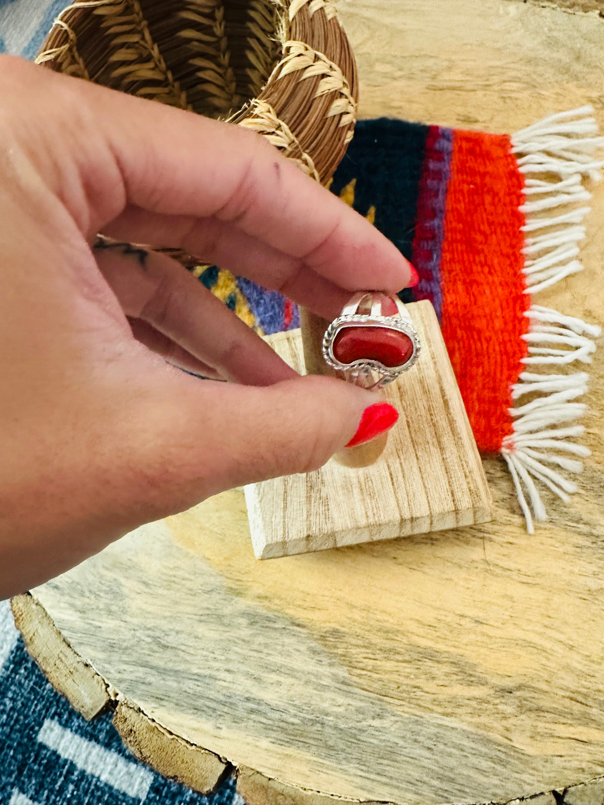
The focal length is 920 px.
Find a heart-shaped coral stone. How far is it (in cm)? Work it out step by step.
Location: (372, 345)
Endpoints: (333, 343), (412, 348)
Span in pixels = sqrt((412 - 333)**2 + (348 - 343)**2) = 79 px
True span ~ 1.9 cm
Depth = focal length * true span / span in pixels = 920 * 1.9 / 79 = 22.1 cm
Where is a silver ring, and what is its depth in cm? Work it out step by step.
Location: (373, 319)
Endpoints: (354, 383), (389, 295)
Span in pixels = sqrt((389 - 354)**2 + (383 - 295)**2) = 95 px
True span ~ 2.3 cm
Depth = focal length * true span / span in pixels = 920 * 2.3 / 95 = 22.3 cm
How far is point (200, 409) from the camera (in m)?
0.184
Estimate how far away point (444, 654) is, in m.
0.256
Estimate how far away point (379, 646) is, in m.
0.259
